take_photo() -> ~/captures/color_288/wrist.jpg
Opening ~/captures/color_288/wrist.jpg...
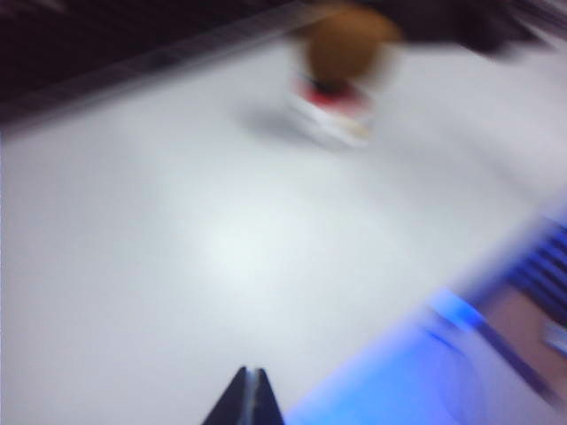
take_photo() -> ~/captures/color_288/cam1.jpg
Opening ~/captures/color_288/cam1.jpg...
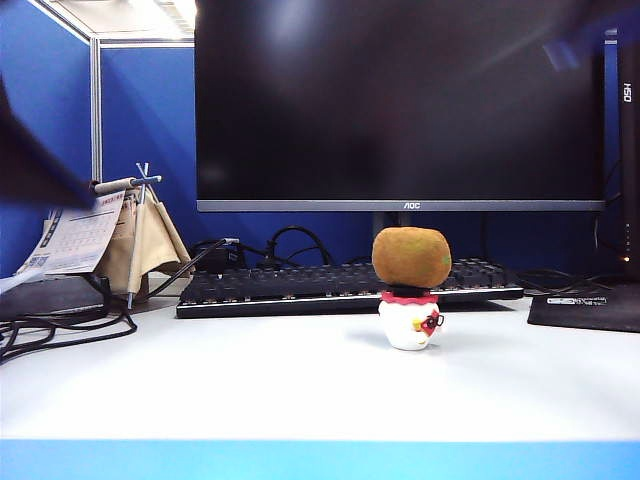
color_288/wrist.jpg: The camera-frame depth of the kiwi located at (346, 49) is eleven inches.
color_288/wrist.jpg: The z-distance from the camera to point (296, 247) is eleven inches.
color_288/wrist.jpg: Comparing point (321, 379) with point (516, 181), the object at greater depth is point (516, 181).
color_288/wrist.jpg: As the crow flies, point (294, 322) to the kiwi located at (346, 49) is eight inches.
